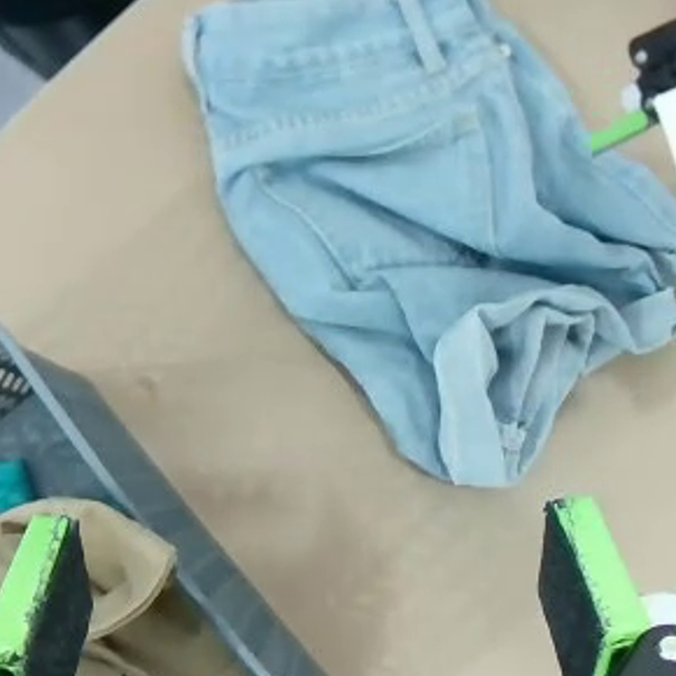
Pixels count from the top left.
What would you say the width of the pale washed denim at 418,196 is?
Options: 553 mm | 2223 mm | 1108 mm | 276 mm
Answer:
276 mm
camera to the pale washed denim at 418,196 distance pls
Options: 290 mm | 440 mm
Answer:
440 mm
